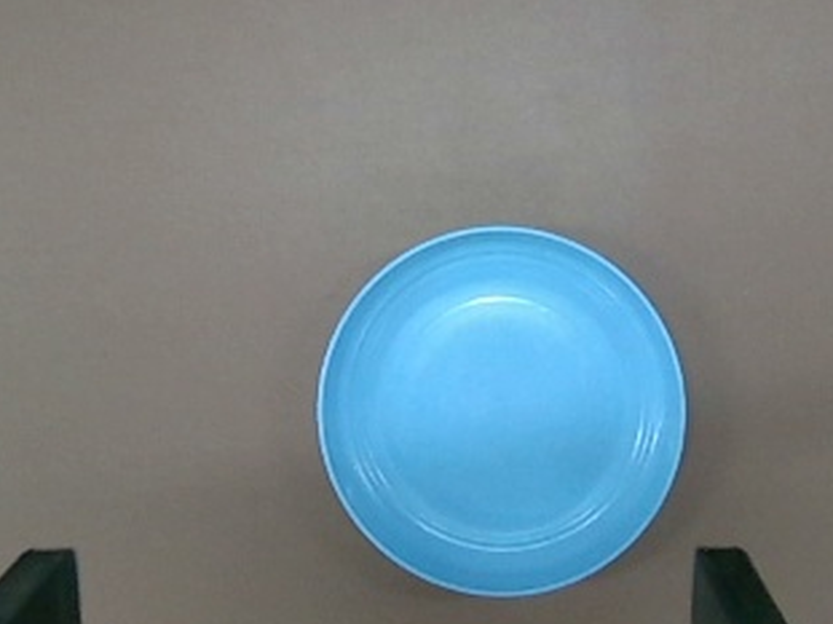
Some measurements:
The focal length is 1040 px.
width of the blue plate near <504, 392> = 19.7 cm
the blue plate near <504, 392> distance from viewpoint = 57.6 cm
